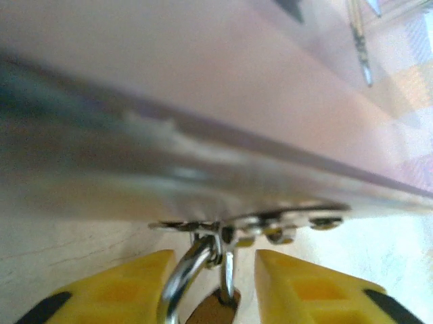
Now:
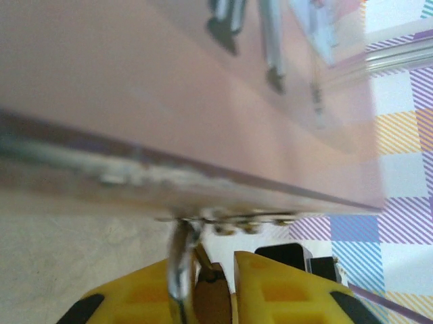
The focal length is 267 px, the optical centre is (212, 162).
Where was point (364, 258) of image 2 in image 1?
out of view
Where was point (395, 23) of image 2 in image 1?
out of view
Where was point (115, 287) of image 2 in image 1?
on the gripper
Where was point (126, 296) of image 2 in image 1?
on the gripper
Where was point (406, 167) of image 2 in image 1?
out of view
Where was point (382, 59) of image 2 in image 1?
out of view
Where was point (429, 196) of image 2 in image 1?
out of view
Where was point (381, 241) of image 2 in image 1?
out of view
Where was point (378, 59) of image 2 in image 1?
out of view
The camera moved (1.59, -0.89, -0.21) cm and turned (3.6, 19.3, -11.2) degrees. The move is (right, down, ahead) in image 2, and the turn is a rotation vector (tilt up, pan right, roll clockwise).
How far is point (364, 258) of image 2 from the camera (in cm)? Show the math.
In image 1: out of view, so can't triangulate
Depth ~ 52.1 cm
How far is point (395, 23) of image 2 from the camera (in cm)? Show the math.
In image 1: out of view, so can't triangulate
Depth ~ 48.7 cm
